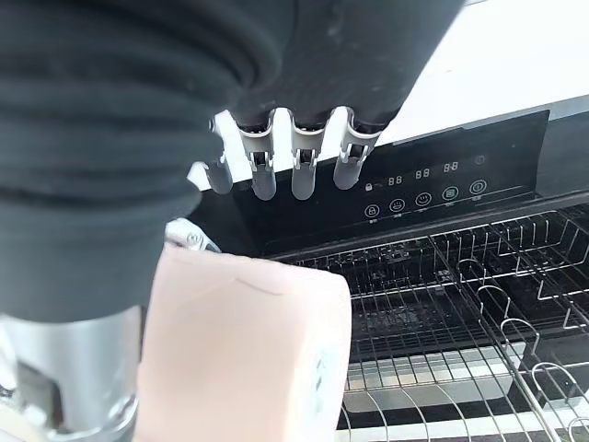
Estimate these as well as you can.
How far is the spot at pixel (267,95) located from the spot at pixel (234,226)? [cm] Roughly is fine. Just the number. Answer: 28
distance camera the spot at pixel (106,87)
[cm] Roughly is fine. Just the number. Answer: 4
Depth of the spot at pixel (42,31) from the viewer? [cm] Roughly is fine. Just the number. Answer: 4
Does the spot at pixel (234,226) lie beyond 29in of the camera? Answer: no
